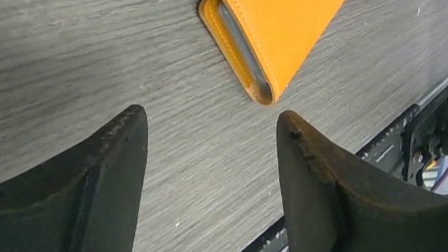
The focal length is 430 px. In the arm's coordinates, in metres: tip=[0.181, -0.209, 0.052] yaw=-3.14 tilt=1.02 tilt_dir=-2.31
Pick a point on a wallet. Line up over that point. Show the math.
Wallet: at (271, 5)
Spot straight below the gripper: (138, 96)
Error right in the picture ≈ 0.060 m
Error up in the picture ≈ 0.036 m
Picture right, in the arm's axes = (cos(yaw), sin(yaw)) = (cos(-3.14), sin(-3.14)) = (-1.000, -0.002)
Picture up, in the arm's axes = (-sin(yaw), cos(yaw)) = (0.002, -1.000)
Move = error right × picture right + error up × picture up = 0.060 × (-1.000, -0.002) + 0.036 × (0.002, -1.000) = (-0.060, -0.036) m
New position = tip + move = (0.181, -0.209) + (-0.060, -0.036) = (0.121, -0.245) m
Length of the move = √((-0.060)² + (-0.036)²) = 0.070 m
Lined up before moving (within 0.02 m)? 0.070 ≥ 0.02, so no
